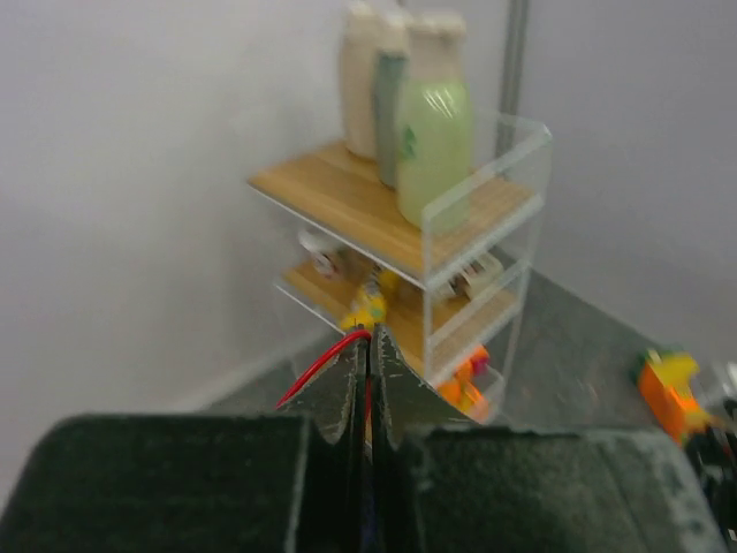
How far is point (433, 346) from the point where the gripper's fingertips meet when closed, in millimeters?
334

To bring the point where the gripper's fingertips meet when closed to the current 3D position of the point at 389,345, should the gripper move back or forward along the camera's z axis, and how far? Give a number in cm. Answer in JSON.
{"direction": "back", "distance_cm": 2.4}

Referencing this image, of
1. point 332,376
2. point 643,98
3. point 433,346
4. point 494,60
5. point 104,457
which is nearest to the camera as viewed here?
point 104,457

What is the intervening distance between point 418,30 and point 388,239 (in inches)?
7.18

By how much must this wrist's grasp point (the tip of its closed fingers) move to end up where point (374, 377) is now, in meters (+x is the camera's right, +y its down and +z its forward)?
(0.002, 0.003, -0.049)

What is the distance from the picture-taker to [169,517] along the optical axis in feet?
0.096

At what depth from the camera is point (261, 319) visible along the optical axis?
83.2cm

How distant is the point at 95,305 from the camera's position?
0.637m

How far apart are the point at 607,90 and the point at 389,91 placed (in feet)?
1.659

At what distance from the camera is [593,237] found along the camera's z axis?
89.9 centimetres

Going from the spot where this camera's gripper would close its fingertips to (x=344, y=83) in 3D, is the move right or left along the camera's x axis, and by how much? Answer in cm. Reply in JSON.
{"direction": "left", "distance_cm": 3.4}

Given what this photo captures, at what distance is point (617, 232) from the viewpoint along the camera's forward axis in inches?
33.54

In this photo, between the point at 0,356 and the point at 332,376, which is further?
the point at 0,356

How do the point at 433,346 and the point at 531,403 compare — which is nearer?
the point at 433,346

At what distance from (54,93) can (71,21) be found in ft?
0.260

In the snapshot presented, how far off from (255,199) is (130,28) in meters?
0.273

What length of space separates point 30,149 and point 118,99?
11.1cm

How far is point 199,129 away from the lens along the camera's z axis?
61.0 centimetres

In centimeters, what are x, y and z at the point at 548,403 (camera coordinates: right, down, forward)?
(29.1, 21.2, 75.6)

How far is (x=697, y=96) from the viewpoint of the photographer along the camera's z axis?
2.156 ft

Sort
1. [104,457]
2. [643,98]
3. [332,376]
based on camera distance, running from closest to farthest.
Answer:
[104,457] → [332,376] → [643,98]

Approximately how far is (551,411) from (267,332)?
1.709 ft

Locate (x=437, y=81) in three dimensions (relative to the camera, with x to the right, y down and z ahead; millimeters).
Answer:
(50, -159, 364)

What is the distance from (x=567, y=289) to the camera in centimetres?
95.9

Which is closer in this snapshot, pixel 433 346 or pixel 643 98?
pixel 433 346

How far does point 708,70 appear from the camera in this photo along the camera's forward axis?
24.91 inches

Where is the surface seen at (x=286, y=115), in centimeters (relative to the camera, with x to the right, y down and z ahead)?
(-13.4, -24.2, 67.4)
